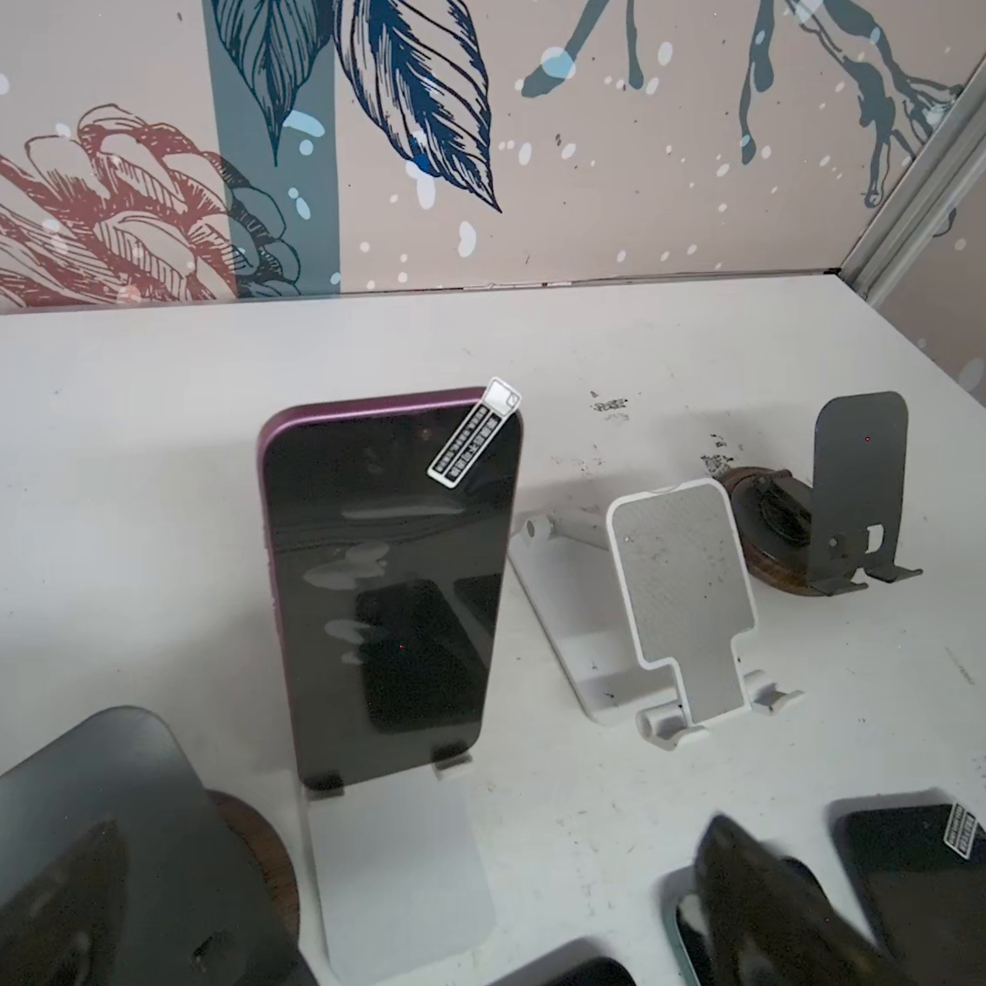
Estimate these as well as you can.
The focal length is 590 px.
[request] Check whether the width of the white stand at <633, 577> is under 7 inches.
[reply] yes
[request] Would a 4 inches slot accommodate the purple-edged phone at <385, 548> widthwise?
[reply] yes
